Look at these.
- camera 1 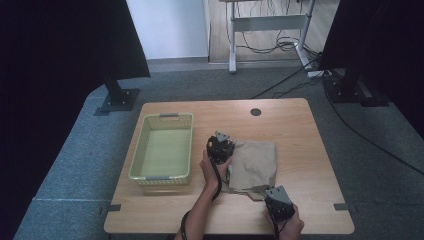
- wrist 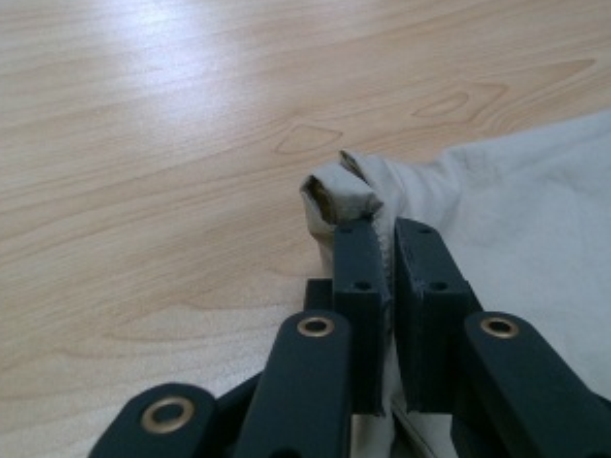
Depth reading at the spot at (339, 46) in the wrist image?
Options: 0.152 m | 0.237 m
0.237 m
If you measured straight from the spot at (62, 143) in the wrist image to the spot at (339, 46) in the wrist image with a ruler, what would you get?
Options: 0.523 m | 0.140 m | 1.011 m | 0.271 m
0.140 m
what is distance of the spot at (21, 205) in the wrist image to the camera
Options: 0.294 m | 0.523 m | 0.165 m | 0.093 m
0.165 m
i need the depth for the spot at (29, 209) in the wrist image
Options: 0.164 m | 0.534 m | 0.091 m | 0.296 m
0.164 m
